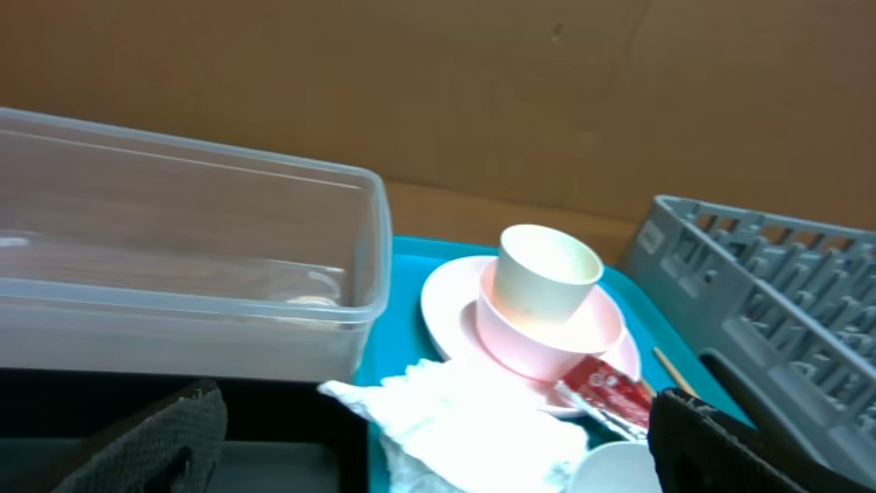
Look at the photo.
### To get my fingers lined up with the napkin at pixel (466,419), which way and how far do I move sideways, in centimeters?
Right 1.6 cm

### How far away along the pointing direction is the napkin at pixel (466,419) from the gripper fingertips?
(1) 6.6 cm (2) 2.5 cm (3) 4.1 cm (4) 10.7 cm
4

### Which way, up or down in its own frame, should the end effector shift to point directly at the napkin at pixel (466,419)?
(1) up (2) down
2

